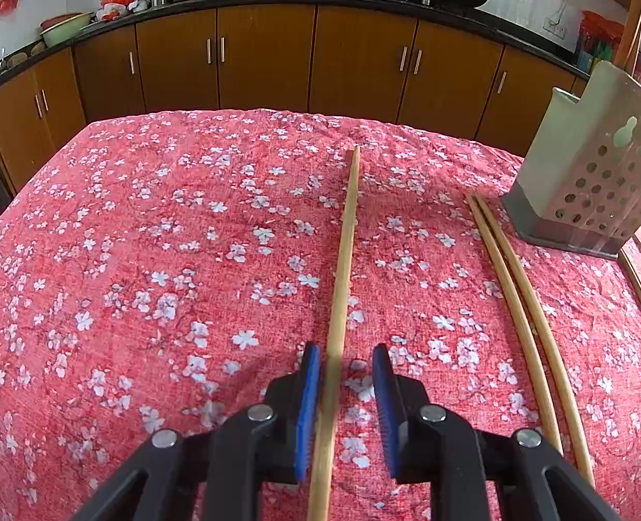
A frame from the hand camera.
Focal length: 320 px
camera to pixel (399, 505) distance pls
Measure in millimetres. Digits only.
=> 88
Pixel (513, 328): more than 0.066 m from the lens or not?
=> yes
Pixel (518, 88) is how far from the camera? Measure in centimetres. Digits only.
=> 102.4
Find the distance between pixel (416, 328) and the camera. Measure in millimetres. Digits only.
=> 141
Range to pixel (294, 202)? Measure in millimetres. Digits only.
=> 198
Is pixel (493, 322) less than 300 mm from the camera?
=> yes
